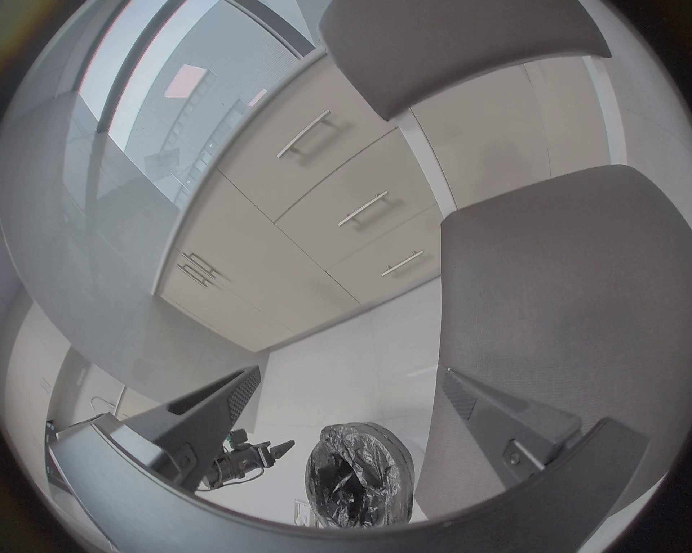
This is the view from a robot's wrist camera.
measured distance the surface at (372, 269) to the surface at (382, 281) ... 0.068 m.
lens-to-surface at (372, 269) distance ... 0.617 m.
farther one between the surface at (315, 335) and the surface at (322, 159) ... The surface at (315, 335).
sensor-to-surface at (175, 320) distance ... 0.728 m.
which farther the surface at (382, 281) vs the surface at (262, 410) ... The surface at (262, 410).
camera-to-surface at (272, 424) distance ... 0.733 m.
the surface at (175, 320) to the surface at (315, 335) dist ... 0.753 m.
